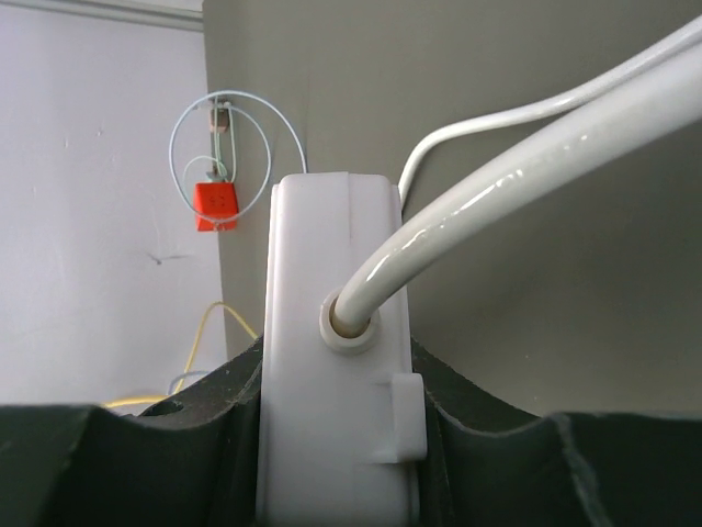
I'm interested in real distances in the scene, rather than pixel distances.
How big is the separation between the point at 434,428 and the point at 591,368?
13.3cm

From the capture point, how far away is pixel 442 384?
3.61 inches

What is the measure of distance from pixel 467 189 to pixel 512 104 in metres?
0.161

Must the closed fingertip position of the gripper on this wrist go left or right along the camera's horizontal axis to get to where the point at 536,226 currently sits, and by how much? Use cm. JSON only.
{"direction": "right", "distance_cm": 8.6}

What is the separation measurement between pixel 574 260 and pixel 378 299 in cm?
13.2

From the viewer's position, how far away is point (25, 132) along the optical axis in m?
0.756

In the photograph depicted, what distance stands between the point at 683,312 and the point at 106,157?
3.012 ft

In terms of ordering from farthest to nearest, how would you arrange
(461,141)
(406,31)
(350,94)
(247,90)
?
(247,90), (350,94), (406,31), (461,141)

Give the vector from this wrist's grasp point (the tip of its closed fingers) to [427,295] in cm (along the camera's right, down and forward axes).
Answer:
(5.1, -0.2, 11.8)

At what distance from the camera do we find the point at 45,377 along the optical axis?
83.1 cm

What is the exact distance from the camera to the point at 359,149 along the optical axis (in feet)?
1.063

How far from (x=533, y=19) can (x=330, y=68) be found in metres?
0.203

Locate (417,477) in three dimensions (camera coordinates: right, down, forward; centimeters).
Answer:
(1.3, 4.0, 8.2)

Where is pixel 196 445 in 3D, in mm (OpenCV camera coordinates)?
(-18, 20, 49)

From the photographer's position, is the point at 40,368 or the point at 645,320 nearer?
the point at 645,320

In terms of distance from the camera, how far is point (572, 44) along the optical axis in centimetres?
16.6

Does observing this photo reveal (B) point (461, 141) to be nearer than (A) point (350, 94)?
Yes

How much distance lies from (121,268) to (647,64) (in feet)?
3.002

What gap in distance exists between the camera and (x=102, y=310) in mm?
857

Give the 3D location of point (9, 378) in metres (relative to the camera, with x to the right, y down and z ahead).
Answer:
(-0.647, 0.210, 0.805)

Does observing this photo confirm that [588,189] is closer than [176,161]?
Yes

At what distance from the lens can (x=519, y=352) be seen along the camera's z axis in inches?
8.11

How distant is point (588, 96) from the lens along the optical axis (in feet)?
0.527

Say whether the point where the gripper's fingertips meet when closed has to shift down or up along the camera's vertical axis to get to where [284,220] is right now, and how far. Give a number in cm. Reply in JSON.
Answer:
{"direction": "up", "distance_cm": 3.1}

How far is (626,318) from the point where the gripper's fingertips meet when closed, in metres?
0.107

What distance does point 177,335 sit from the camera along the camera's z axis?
36.65 inches

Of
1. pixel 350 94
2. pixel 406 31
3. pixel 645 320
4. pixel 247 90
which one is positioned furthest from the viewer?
pixel 247 90
